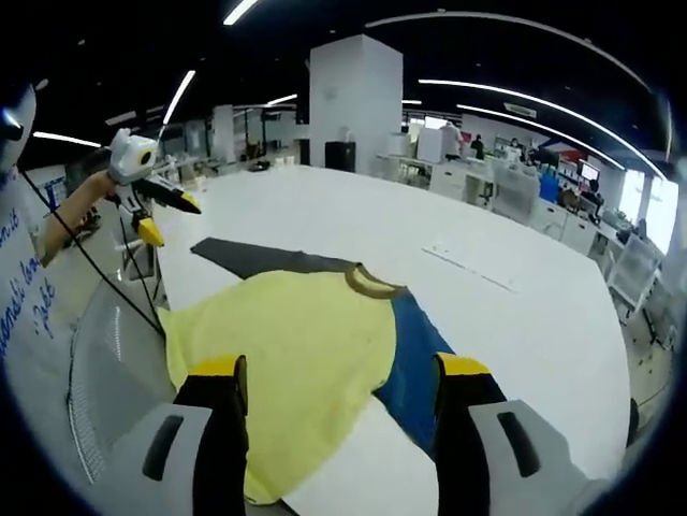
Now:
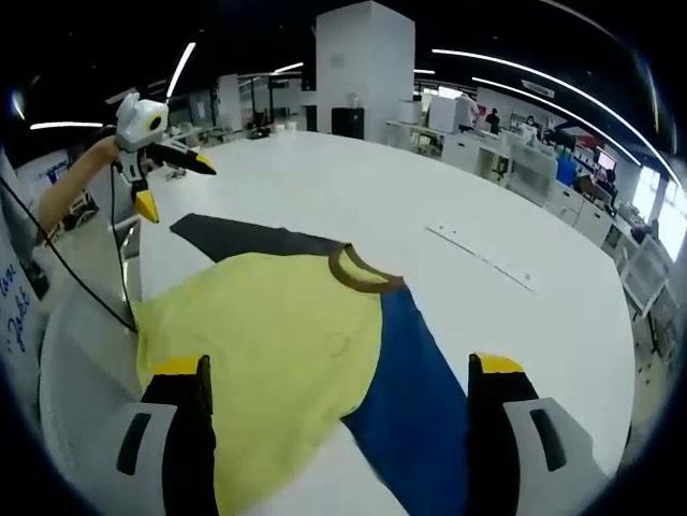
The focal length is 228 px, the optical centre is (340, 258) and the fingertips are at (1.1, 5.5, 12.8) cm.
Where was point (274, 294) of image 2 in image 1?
[302, 302]
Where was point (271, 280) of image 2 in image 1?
[295, 292]
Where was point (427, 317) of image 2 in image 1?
[429, 315]
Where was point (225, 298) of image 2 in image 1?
[255, 307]
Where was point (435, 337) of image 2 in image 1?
[438, 330]
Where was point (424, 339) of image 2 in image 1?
[429, 331]
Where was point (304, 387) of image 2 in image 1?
[334, 373]
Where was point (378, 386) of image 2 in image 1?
[398, 367]
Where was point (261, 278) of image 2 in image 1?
[287, 291]
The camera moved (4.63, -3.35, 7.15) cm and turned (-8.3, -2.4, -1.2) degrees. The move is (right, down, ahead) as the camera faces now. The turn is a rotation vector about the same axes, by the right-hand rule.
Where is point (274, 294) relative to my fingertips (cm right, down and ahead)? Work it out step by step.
Same point in image 1: (302, 302)
Lens distortion: small
Corrected for the turn = (302, 302) rotated by (8.3, 2.4, 1.2) degrees = (312, 268)
Disparity in x = 312 − 274 = 38 px
Pixels from centre = 312 − 340 = -28 px
Depth = (focal length × move right − pixels from centre × move ahead) ÷ disparity = (228 × 4.63 − (-28) × 7.15) ÷ 38 = (1055.64 − (-200.2)) ÷ 38 = 1255.84 ÷ 38 = 33.0 cm
Right of the camera ≈ -9.9 cm
Down from the camera ≈ 5.4 cm
Offset = (right, down, depth) − fingertips = (-9.9, 5.4, 33.0) − (1.1, 5.5, 12.8) = (-11.0, -0.1, 20.2) cm
If I closed now, would that point be between the fingertips? no
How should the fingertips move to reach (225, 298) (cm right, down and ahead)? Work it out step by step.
Same point in image 1: (255, 307)
Lens distortion: too large to triangulate
Depth ≈ 31.8 cm
Right of the camera ≈ -17.8 cm
Down from the camera ≈ 6.2 cm
Offset = (right, down, depth) − fingertips = (-17.8, 6.2, 31.8) − (1.1, 5.5, 12.8) = (-18.9, 0.7, 19.0) cm
If I closed now, would that point be between the fingertips? no
